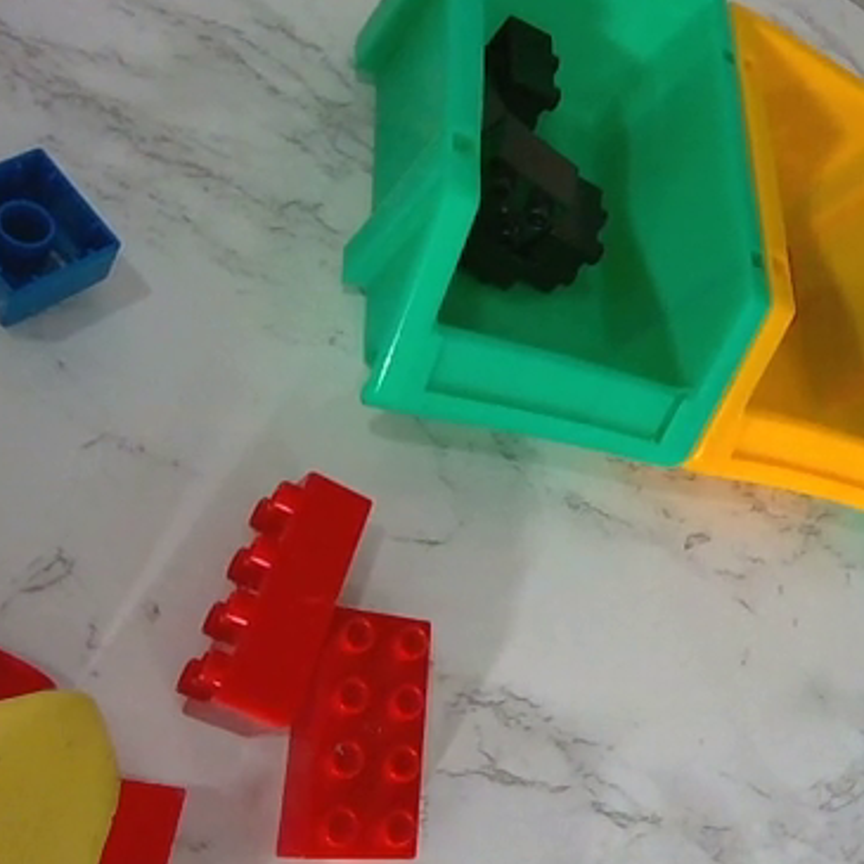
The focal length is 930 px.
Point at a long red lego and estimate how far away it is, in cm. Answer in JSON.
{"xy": [289, 574], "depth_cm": 23.3}
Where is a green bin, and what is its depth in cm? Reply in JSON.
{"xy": [652, 72], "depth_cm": 37.1}
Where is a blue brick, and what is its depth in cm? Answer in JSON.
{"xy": [10, 226], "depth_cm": 23.2}
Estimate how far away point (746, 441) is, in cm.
33.9
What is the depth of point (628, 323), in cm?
35.2
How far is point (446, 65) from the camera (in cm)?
26.0
